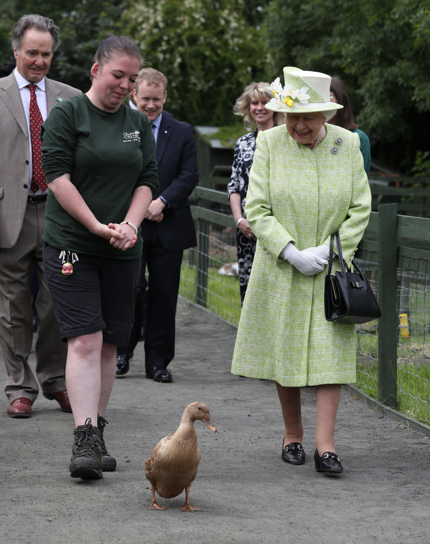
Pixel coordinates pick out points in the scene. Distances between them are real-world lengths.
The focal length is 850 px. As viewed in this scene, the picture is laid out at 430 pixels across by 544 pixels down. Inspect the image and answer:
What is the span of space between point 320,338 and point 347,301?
0.29 meters

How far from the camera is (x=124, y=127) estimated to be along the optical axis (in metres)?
4.37

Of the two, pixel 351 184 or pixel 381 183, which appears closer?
pixel 351 184

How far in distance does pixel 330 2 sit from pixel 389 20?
299 centimetres

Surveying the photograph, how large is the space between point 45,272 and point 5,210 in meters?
1.09

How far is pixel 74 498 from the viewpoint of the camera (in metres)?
3.83

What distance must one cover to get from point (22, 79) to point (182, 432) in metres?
2.82

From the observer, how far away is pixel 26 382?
5551mm

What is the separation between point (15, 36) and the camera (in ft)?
17.9

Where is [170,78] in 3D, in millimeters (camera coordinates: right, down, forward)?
(-1399, -6144, 27078)

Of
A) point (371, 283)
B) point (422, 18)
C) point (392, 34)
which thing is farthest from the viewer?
point (392, 34)

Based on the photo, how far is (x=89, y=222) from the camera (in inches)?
164

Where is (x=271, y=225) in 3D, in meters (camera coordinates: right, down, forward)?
(0.29, -0.24, 4.44)

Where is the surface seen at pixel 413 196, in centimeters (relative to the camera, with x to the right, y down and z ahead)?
(376, -142, 1617)

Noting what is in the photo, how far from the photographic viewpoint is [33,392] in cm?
554

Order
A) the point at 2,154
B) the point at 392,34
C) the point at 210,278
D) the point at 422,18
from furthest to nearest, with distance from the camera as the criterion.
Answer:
the point at 392,34
the point at 422,18
the point at 210,278
the point at 2,154

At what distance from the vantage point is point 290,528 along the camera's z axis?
354 cm

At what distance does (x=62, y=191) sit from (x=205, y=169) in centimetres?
2047

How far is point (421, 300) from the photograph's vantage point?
560 cm

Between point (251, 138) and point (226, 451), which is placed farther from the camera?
point (251, 138)

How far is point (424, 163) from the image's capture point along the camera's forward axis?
57.1 ft

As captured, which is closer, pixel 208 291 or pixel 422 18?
pixel 208 291

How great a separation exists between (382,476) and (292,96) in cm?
201
